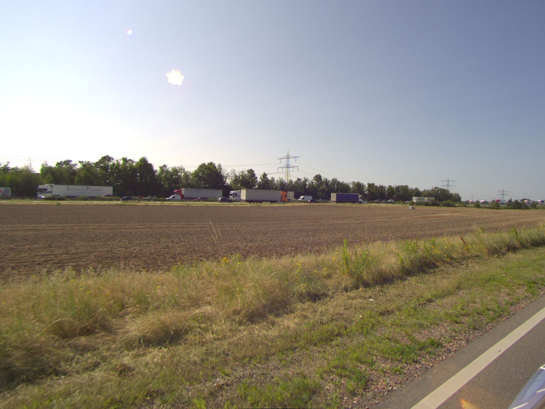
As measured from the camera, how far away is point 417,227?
29442mm

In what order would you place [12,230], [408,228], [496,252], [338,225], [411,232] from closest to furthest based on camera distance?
[496,252] → [12,230] → [411,232] → [408,228] → [338,225]

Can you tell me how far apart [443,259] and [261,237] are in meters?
10.9

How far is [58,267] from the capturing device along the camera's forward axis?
8.67 m

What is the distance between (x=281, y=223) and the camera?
3137 centimetres

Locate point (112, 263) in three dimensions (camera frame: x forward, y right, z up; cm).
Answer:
(940, -438, -157)

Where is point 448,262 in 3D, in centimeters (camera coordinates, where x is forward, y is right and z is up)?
(863, 454, -144)

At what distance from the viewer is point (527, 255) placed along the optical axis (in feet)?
33.3

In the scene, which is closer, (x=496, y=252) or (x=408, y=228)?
(x=496, y=252)

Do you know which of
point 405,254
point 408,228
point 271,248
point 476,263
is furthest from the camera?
point 408,228

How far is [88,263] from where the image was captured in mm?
9296

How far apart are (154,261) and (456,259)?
8290 mm

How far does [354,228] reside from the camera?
86.6 ft

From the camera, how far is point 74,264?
29.7ft

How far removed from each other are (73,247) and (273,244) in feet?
24.8

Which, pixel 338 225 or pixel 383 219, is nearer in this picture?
pixel 338 225

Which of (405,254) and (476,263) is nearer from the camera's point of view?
(405,254)

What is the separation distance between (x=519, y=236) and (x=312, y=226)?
681 inches

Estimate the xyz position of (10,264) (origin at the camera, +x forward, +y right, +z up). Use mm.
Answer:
(8795, -6689, -1490)

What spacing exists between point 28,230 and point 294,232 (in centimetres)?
1530

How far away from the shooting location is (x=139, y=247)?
1261 cm

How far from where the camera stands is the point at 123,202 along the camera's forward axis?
70.0 meters

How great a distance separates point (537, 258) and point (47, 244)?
16.3 m
